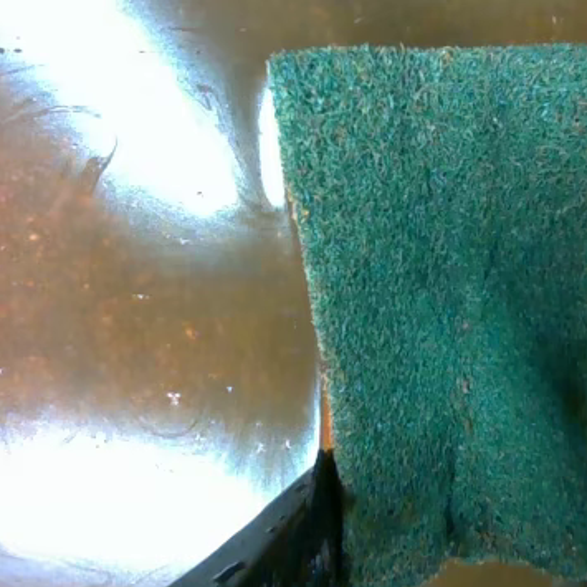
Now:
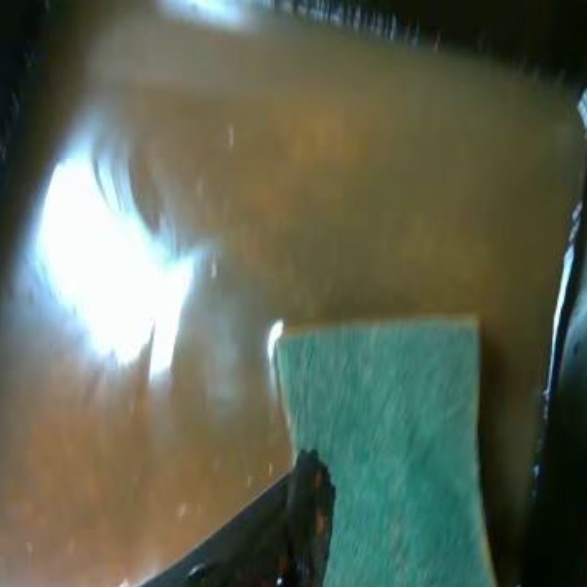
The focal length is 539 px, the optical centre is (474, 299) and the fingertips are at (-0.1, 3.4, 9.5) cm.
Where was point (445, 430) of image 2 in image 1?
[551, 243]
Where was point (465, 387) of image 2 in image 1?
out of view
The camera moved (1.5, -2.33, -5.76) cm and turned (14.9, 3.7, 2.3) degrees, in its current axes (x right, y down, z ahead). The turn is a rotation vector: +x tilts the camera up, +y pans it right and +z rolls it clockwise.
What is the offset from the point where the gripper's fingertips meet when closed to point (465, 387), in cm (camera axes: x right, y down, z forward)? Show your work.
Match in image 1: out of view, so can't triangulate
Depth: about 16.3 cm
Right of the camera = (x - centre x) * depth / focal length = (465 - 474) * 16.3 / 539 = -0.3 cm
Down from the camera = (y - centre y) * depth / focal length = (387 - 299) * 16.3 / 539 = 2.7 cm
From the fingertips = (right, down, depth) - fingertips = (-0.3, 2.7, 16.3) - (-0.1, 3.4, 9.5) = (-0.2, -0.7, 6.8) cm
Between the fingers? no
